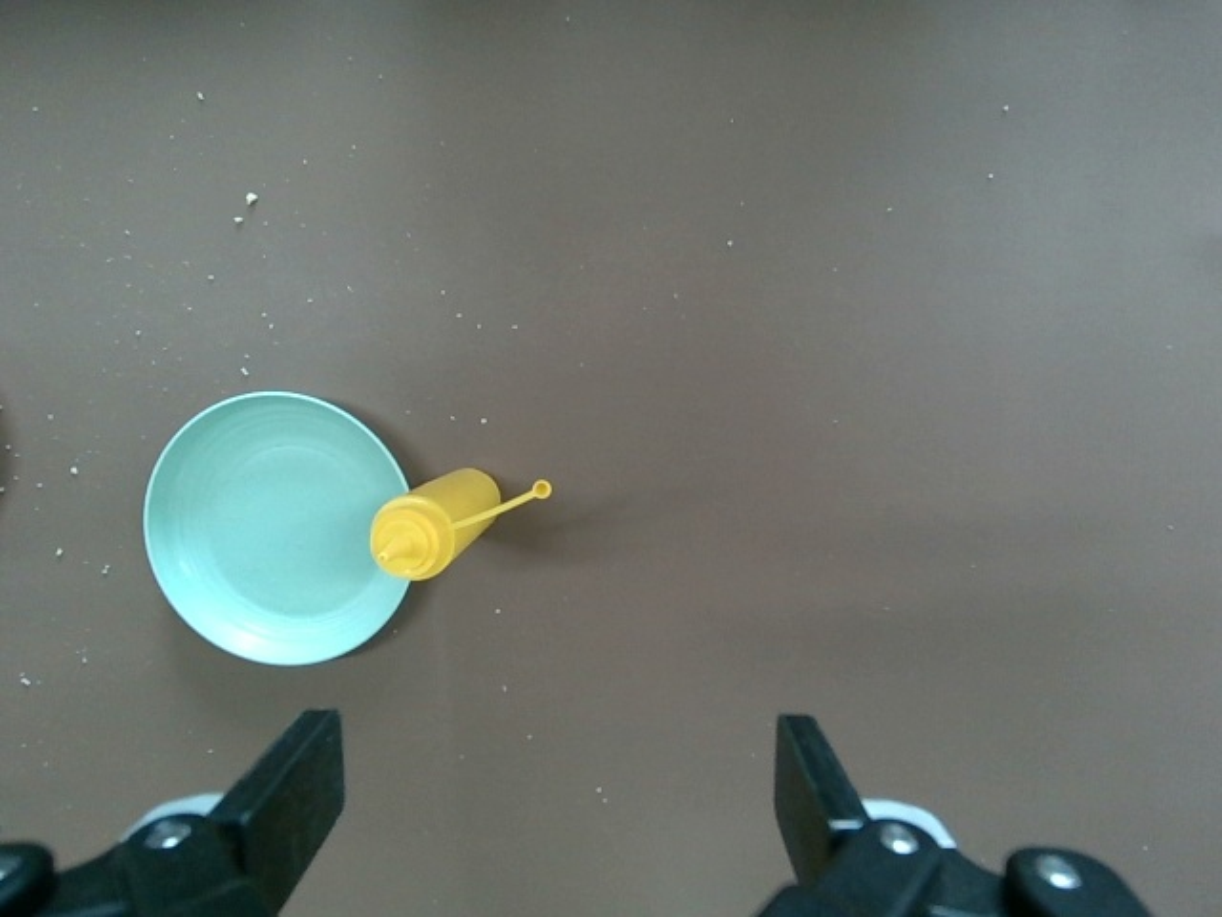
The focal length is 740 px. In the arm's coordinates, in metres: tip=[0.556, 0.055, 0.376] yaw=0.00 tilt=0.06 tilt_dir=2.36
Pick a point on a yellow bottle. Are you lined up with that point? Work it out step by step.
Yellow bottle: pixel (436, 530)
Where the gripper would land: (616, 504)
Error right in the image: about -0.092 m
Error up in the image: about 0.007 m (measured parallel to the ground, though from here the point appears below the landing spot)
Image right, in the arm's axes = (cos(yaw), sin(yaw)) = (cos(0.00), sin(0.00)) = (1.000, 0.000)
Image up, in the arm's axes = (-sin(yaw), cos(yaw)) = (0.000, 1.000)
Move = error right * image right + error up * image up = -0.092 * (1.000, 0.000) + 0.007 * (0.000, 1.000) = (-0.092, 0.007) m
New position = tip + move = (0.556, 0.055) + (-0.092, 0.007) = (0.464, 0.062) m
Length of the move = sqrt((-0.092)^2 + 0.007^2) = 0.092 m
Lined up (within 0.02 m)? 0.092 >= 0.02, so no
